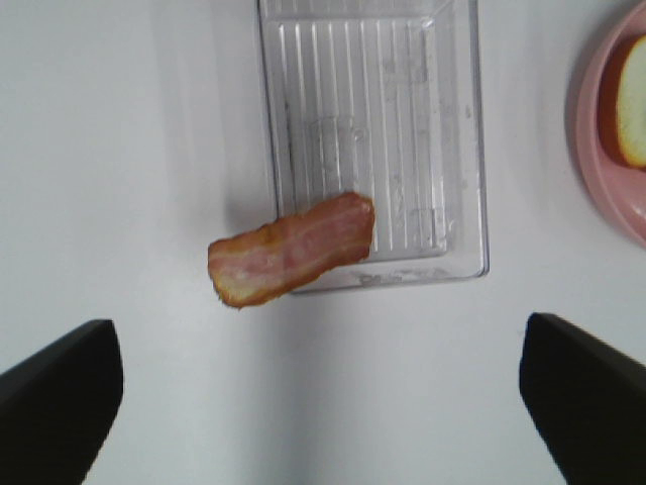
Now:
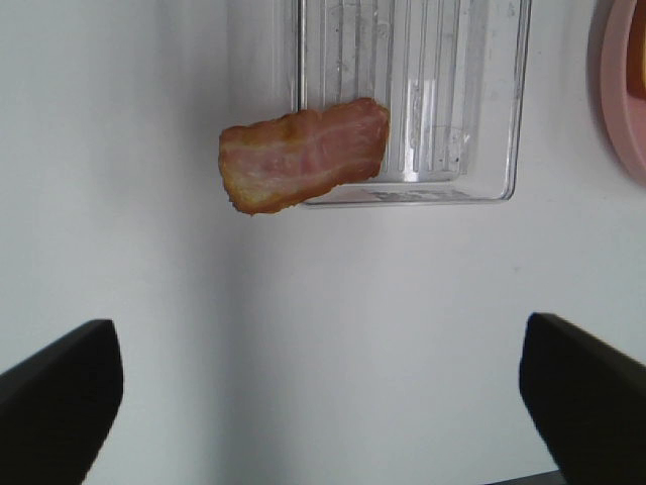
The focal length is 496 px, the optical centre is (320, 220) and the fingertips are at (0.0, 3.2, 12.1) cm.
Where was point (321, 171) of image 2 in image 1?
[307, 262]
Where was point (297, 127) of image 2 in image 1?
[277, 232]
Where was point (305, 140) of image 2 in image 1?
[286, 240]
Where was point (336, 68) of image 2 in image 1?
[321, 170]
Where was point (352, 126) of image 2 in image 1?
[337, 218]
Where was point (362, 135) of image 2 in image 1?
[348, 224]
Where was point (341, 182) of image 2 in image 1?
[331, 267]
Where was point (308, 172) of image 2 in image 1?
[292, 266]
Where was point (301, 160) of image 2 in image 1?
[283, 257]
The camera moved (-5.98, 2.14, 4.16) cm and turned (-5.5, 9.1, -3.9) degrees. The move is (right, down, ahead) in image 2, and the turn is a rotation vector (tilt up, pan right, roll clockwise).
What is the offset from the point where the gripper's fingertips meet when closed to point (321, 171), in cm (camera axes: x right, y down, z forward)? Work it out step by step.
Match in image 1: (307, 262)
Lens distortion: small
With the camera's turn undone = (307, 262) rotated by (5.5, -9.1, 3.9) degrees = (226, 211)
Parallax in x = 226 - 321 = -95 px
Pixels from centre = 226 - 320 = -94 px
Depth = (focal length · move right - pixels from centre · move ahead) / parallax = (496 · (-5.98) - (-94) · 4.16) / (-95) = (-2966.08 - (-391.04)) / (-95) = -2575.04 / (-95) = 27.1 cm
Right of the camera = (x - centre x) · depth / focal length = (321 - 320) · 27.1 / 496 = 0.1 cm
Down from the camera = (y - centre y) · depth / focal length = (171 - 220) · 27.1 / 496 = -2.7 cm
From the fingertips = (right, down, depth) - fingertips = (0.1, -2.7, 27.1) - (0.0, 3.2, 12.1) = (0.1, -5.9, 15.0) cm
Between the fingers? no
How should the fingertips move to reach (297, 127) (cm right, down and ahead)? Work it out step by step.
Match in image 1: (277, 232)
Lens distortion: small
With the camera's turn undone = (277, 232) rotated by (5.5, -9.1, 3.9) degrees = (197, 178)
Parallax in x = 197 - 297 = -100 px
Pixels from centre = 197 - 320 = -123 px
Depth = (focal length · move right - pixels from centre · move ahead) / parallax = (496 · (-5.98) - (-123) · 4.16) / (-100) = (-2966.08 - (-511.68)) / (-100) = -2454.4 / (-100) = 24.5 cm
Right of the camera = (x - centre x) · depth / focal length = (297 - 320) · 24.5 / 496 = -1.1 cm
Down from the camera = (y - centre y) · depth / focal length = (127 - 220) · 24.5 / 496 = -4.6 cm
From the fingertips = (right, down, depth) - fingertips = (-1.1, -4.6, 24.5) - (0.0, 3.2, 12.1) = (-1.1, -7.8, 12.4) cm
Between the fingers? no
